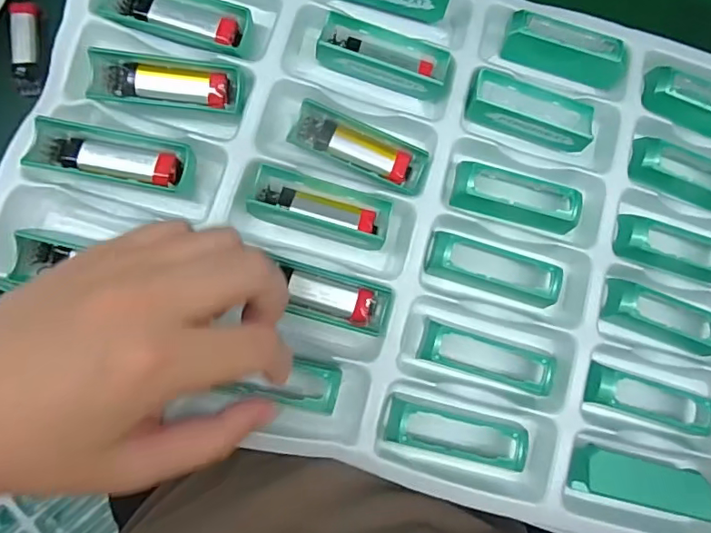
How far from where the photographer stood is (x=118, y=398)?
7.75 inches

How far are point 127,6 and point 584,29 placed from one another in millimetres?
282

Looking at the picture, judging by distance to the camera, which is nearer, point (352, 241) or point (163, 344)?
point (163, 344)

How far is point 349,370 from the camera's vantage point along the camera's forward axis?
31.7 centimetres

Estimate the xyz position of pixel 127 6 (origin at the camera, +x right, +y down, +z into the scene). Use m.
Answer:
(-0.130, -0.152, 0.301)

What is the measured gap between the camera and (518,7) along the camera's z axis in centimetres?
31.4

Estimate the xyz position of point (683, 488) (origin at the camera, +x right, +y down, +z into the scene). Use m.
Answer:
(0.192, 0.129, 0.294)

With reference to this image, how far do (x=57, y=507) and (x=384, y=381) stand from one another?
835mm

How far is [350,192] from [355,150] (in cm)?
2.5

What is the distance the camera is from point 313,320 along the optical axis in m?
0.294

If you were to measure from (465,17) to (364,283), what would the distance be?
0.185m

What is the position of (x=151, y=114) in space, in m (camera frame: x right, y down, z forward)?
(-0.115, -0.088, 0.303)

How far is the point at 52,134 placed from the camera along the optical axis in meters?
0.291

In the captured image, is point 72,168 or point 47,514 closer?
point 72,168

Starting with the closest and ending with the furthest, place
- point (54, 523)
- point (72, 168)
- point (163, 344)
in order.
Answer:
point (163, 344) → point (72, 168) → point (54, 523)

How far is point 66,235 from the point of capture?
0.300 m

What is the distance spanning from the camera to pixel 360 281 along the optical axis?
298 millimetres

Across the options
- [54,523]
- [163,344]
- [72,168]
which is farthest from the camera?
[54,523]

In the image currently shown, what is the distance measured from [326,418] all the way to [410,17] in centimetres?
24.9

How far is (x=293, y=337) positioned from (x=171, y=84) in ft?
0.515

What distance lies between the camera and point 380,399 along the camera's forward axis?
0.298 m

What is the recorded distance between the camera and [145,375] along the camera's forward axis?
0.643 ft

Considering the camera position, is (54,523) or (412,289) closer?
(412,289)
